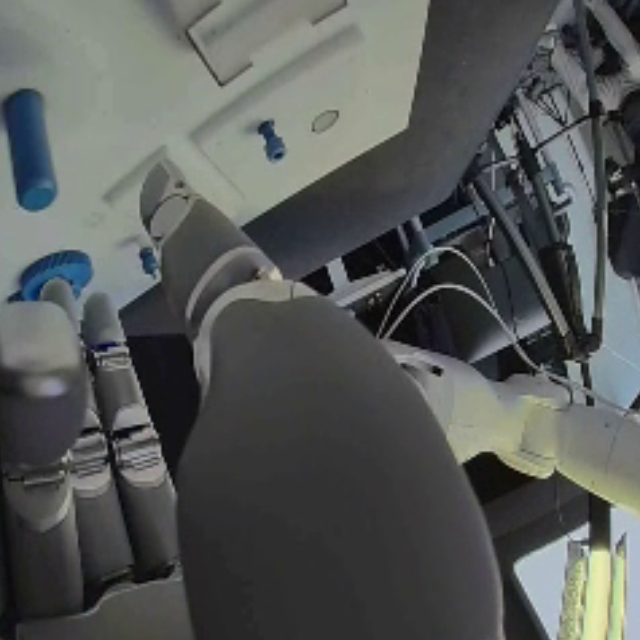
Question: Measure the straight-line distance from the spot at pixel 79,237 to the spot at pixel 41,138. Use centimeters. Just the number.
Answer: 13.4

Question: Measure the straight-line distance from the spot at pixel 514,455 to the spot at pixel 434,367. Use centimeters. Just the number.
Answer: 20.2

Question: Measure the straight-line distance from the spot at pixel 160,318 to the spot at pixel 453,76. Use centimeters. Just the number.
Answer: 44.8

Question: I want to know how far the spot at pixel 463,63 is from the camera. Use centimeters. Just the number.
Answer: 28.6

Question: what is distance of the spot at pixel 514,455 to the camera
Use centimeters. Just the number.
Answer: 48.7

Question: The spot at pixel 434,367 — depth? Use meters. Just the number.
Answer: 0.414

